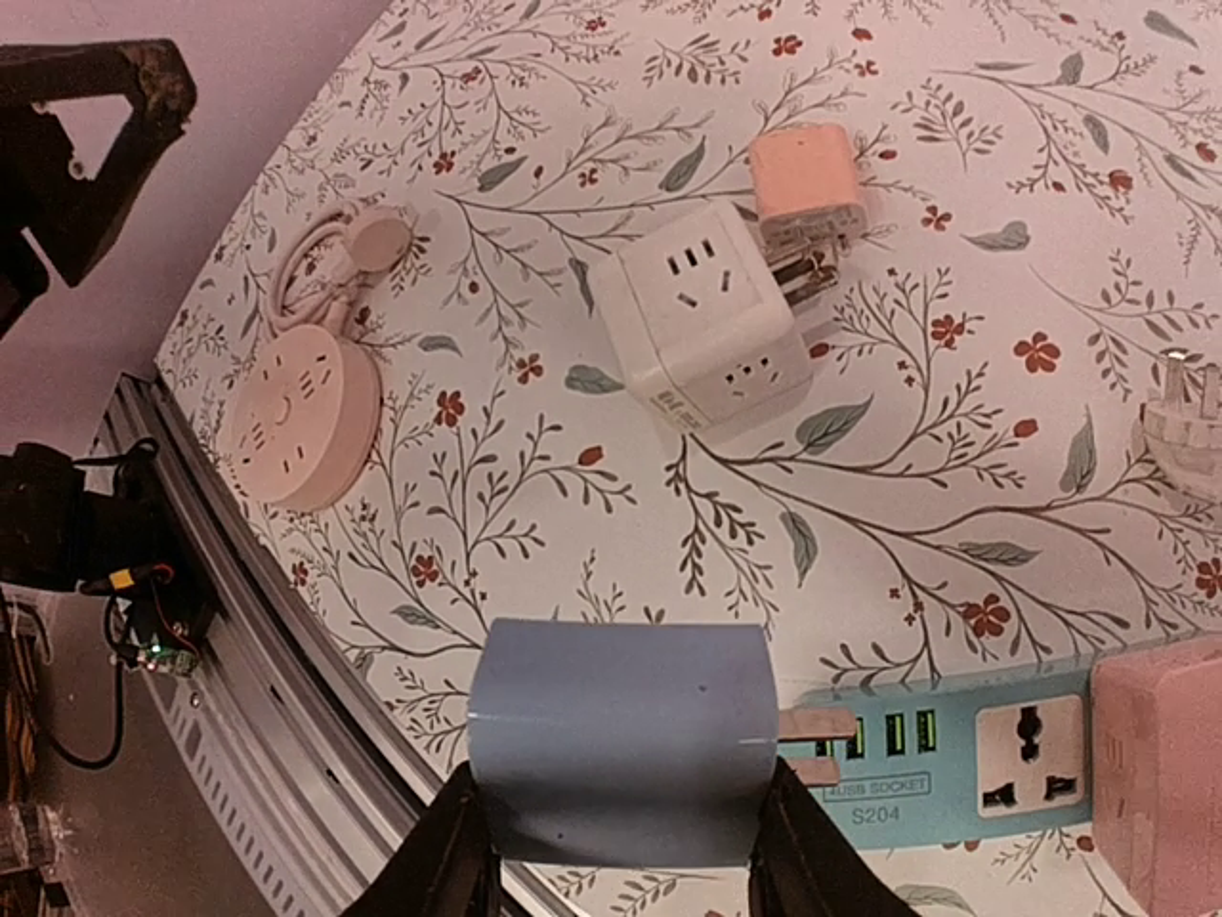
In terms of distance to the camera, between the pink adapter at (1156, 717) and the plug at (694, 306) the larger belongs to the plug.
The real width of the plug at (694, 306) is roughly 5 centimeters.
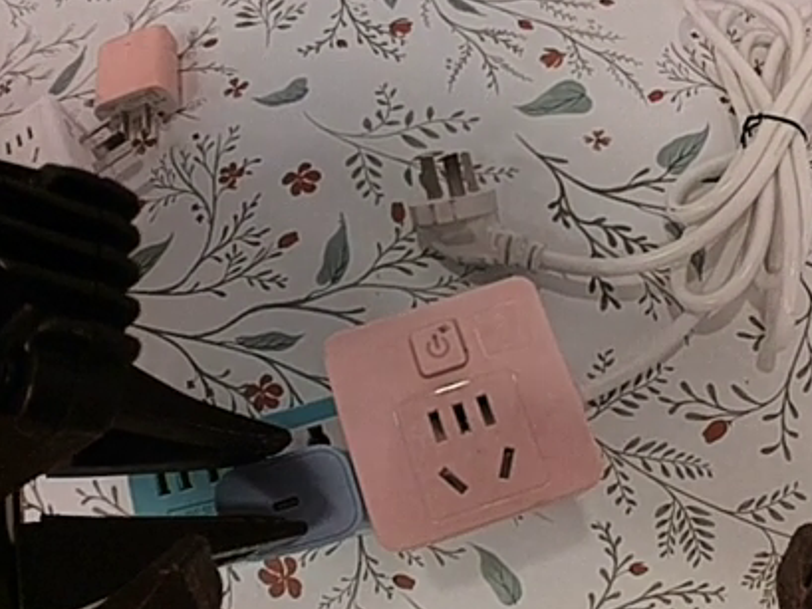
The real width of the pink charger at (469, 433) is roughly 6 centimeters.
